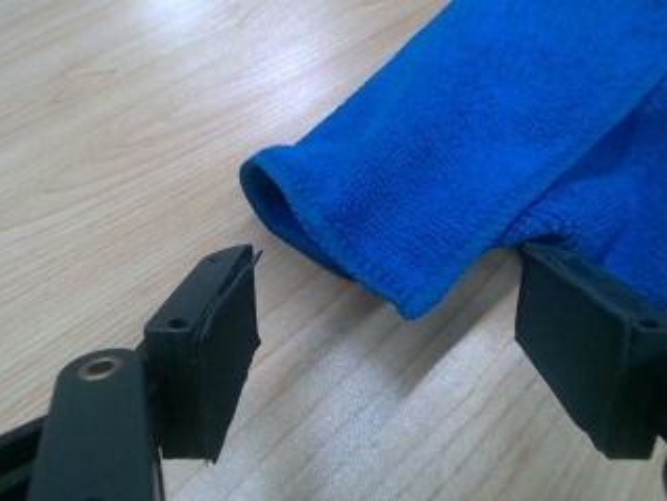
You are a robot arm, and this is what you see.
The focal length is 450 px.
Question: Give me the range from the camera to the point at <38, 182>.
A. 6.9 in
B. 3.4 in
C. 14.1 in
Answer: A. 6.9 in

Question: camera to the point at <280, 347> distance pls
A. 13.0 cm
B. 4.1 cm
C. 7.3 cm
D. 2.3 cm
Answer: A. 13.0 cm

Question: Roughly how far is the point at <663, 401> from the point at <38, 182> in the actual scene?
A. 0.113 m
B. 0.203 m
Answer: B. 0.203 m

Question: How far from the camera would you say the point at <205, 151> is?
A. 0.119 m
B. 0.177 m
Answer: B. 0.177 m

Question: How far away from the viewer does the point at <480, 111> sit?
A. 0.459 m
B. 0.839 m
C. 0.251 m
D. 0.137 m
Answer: D. 0.137 m

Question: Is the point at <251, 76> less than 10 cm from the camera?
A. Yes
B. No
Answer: B. No

